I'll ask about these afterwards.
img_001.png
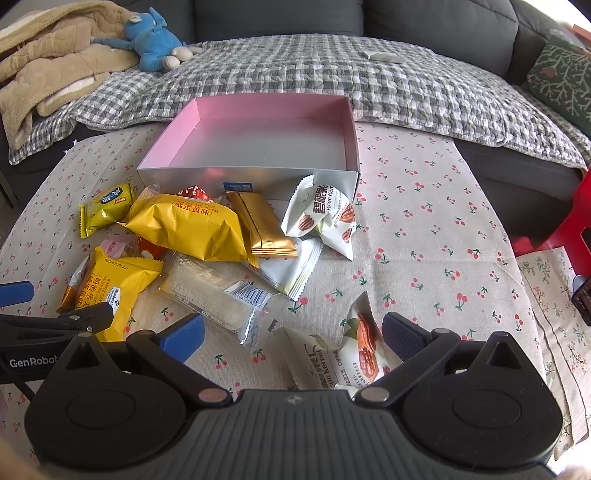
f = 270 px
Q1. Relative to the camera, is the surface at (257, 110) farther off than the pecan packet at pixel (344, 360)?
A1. yes

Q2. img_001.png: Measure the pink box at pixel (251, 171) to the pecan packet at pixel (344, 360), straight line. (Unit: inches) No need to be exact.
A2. approx. 8 inches

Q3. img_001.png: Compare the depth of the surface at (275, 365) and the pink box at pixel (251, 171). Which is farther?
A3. the pink box at pixel (251, 171)

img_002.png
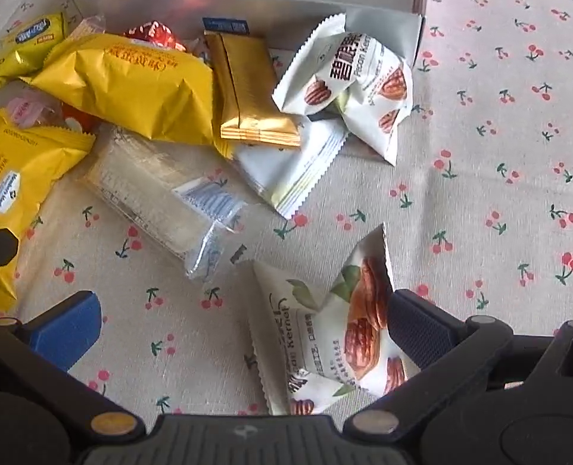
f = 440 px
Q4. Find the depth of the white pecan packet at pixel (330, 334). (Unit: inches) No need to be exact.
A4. approx. 6 inches

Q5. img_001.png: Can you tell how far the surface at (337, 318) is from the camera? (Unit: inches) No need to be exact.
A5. approx. 9 inches

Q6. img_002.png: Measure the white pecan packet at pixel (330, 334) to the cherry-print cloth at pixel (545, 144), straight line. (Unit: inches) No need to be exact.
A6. approx. 7 inches

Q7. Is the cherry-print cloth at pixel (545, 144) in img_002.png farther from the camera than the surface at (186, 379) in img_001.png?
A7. yes

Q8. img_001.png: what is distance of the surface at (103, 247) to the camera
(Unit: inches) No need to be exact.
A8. approx. 9 inches

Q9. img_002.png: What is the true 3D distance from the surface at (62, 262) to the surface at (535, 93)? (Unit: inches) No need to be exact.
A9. approx. 12 inches

